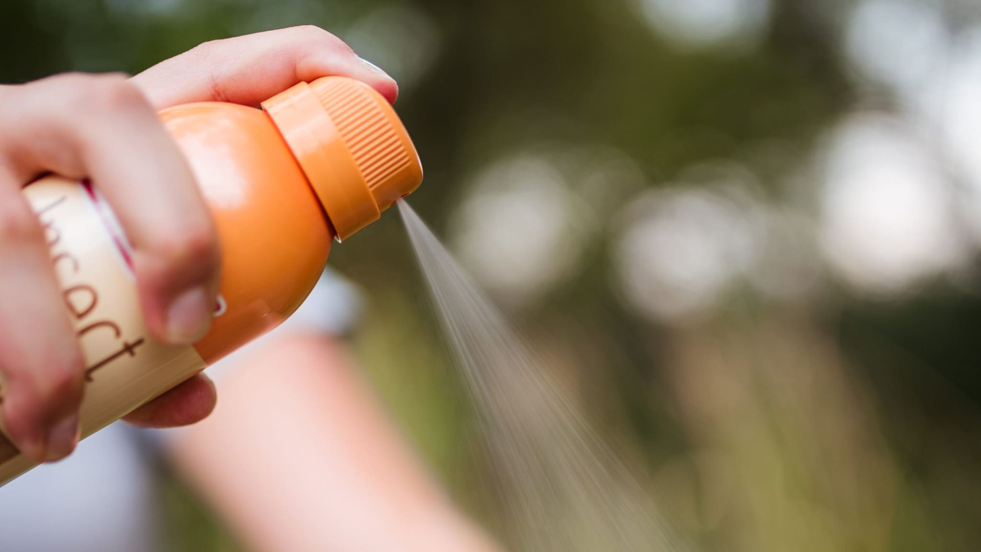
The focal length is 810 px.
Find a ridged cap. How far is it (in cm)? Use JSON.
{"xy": [346, 147], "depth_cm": 17.4}
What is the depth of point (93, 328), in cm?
15.4
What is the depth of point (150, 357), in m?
0.162
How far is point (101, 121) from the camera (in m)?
0.148
